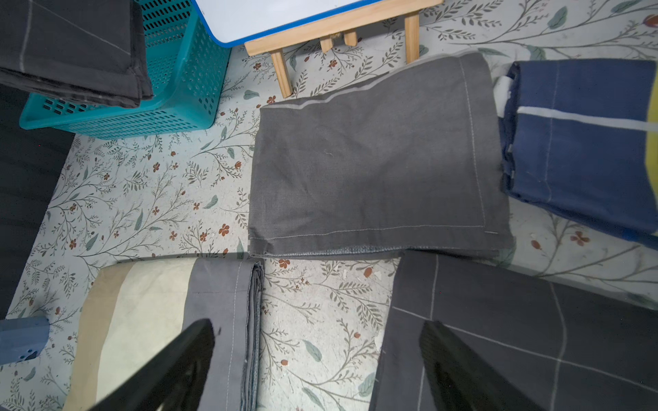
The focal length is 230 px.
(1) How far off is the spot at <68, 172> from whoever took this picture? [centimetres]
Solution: 51 centimetres
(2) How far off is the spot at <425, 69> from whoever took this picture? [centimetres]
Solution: 25 centimetres
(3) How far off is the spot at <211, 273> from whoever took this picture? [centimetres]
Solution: 30 centimetres
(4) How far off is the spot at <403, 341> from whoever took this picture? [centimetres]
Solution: 21 centimetres
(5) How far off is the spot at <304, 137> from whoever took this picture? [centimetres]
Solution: 31 centimetres
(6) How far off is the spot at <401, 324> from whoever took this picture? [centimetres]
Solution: 21 centimetres
